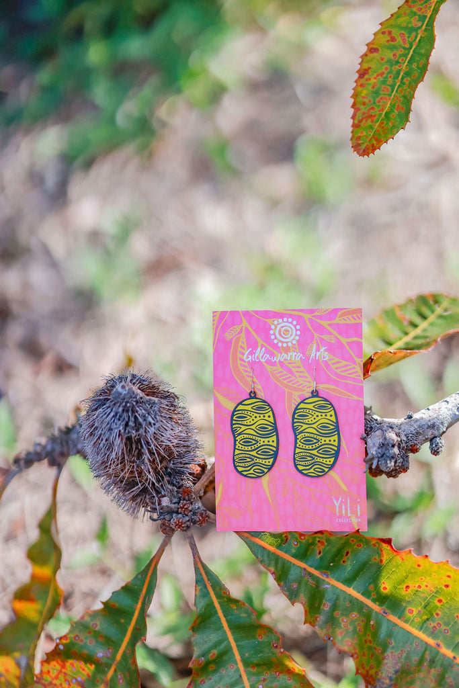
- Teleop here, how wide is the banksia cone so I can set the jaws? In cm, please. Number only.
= 6.4
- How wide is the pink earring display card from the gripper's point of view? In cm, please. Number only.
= 8.7
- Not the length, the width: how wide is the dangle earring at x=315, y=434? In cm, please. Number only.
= 2.6
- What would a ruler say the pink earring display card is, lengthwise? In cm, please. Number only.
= 13.0
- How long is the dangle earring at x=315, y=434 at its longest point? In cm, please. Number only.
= 6.4
